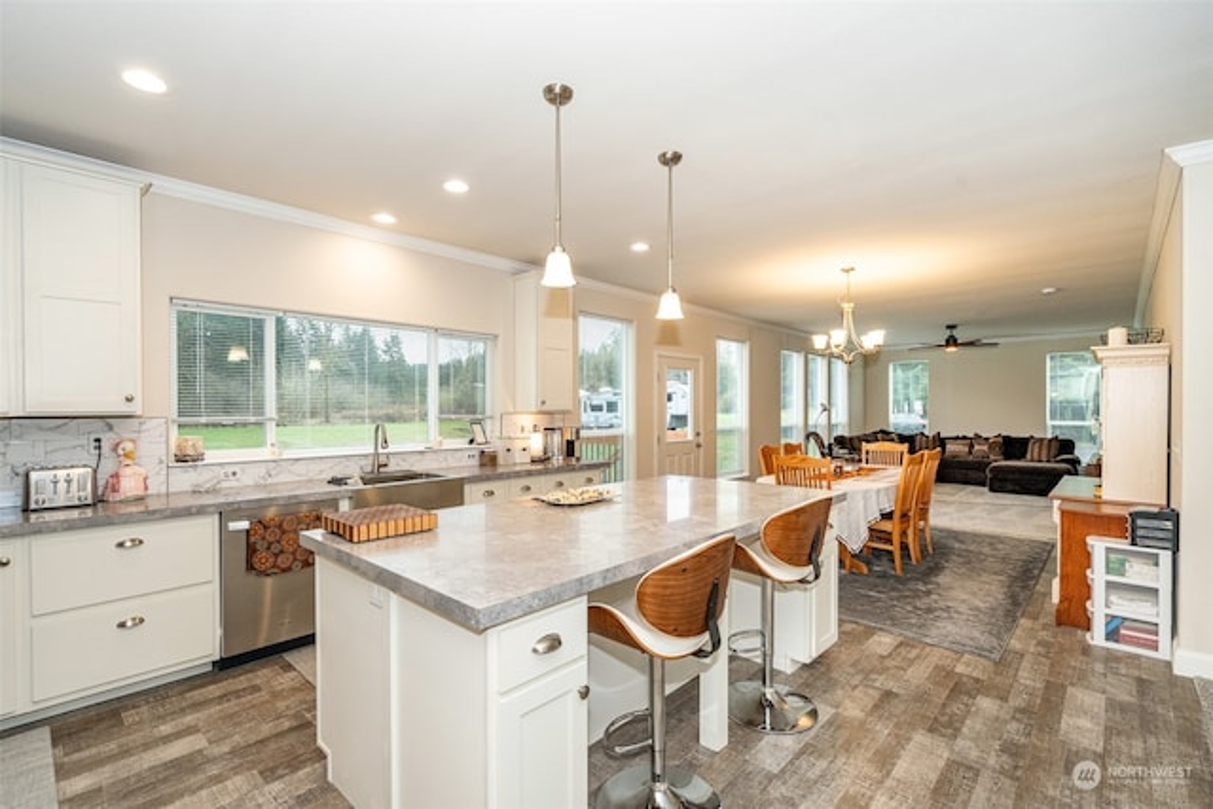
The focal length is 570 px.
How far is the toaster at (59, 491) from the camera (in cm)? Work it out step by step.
Edges: (24, 490), (96, 486)
True size ≈ 34.0 cm
Apparent size = √((96 - 24)² + (490 - 486)²) = 72 px
Depth = focal length × true size / apparent size = 570 × 34.0 / 72 = 269.2 cm
